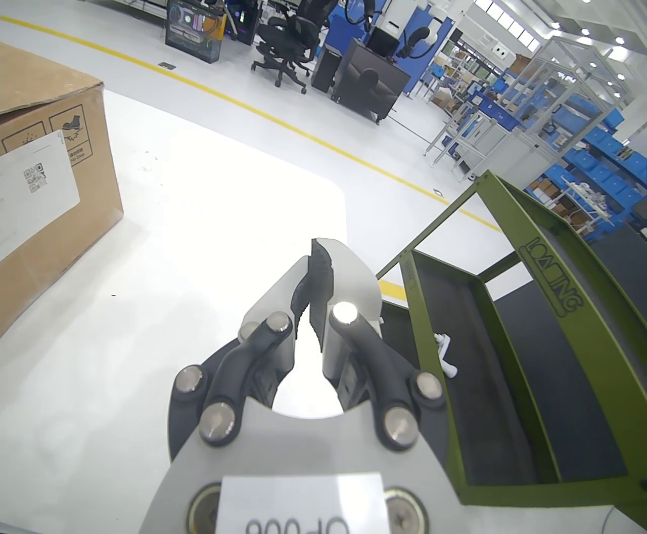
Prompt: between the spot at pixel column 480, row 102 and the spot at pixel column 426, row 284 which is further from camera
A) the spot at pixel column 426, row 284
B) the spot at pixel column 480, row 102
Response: B

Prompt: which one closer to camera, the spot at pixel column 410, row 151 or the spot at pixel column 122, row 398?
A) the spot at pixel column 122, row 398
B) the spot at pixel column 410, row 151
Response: A

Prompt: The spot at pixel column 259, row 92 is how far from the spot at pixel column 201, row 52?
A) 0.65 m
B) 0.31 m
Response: A

